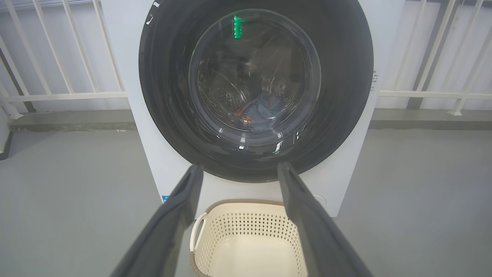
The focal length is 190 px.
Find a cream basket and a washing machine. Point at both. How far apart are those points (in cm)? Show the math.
Cream basket: at (246, 245), depth ≈ 56.5 cm
Washing machine: at (214, 64), depth ≈ 44.2 cm
Offset in the image plane ≈ 50.6 cm
Depth offset = 56.5 − 44.2 = 12.3 cm
Distance = √(offset in the image plane² + depth offset²) = √(50.6² + 12.3²) = 52.1 cm
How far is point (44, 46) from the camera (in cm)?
91.4
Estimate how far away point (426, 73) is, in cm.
115.0
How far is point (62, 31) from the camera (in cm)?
88.8
